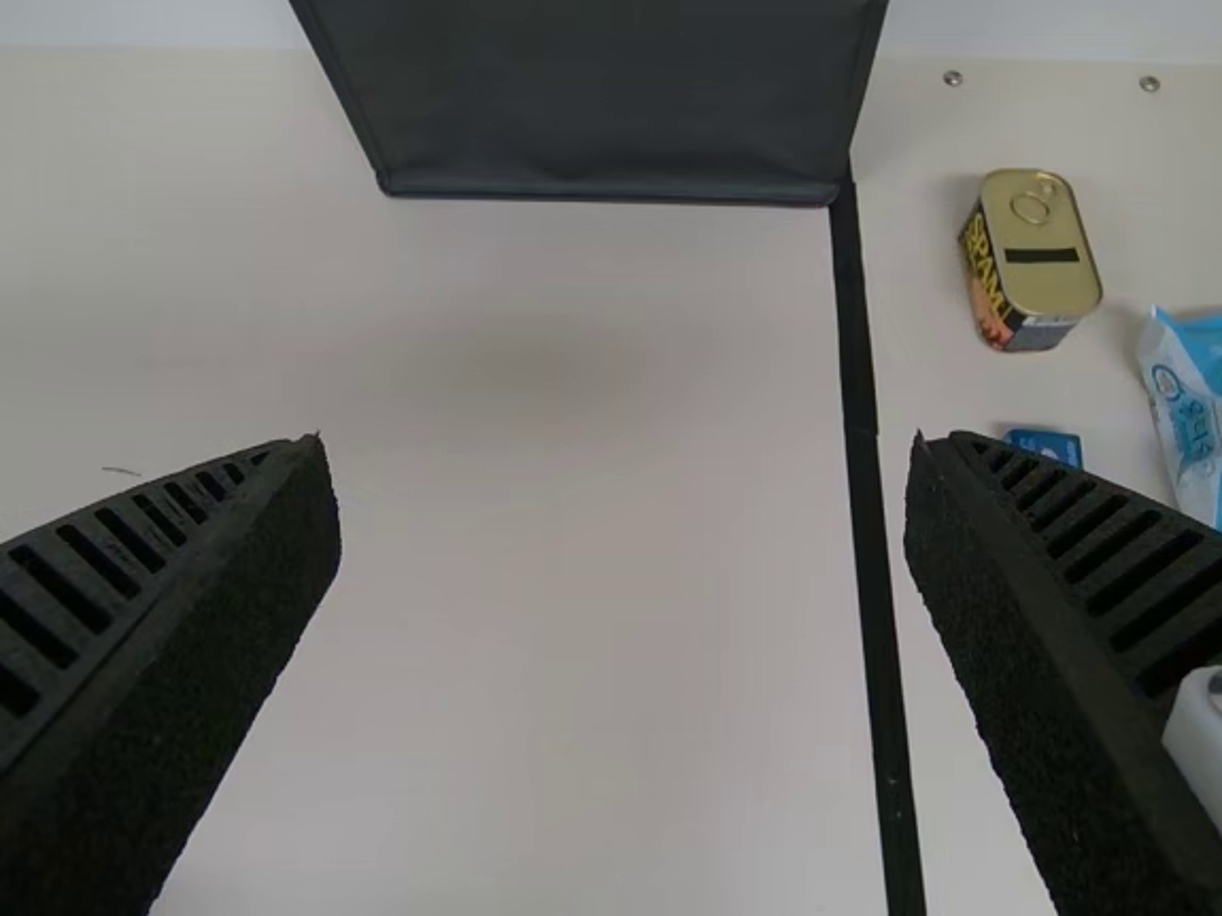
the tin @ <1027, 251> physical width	67 mm
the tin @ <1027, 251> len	109 mm
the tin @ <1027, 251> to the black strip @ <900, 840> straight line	317 mm
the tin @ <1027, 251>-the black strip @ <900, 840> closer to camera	The black strip
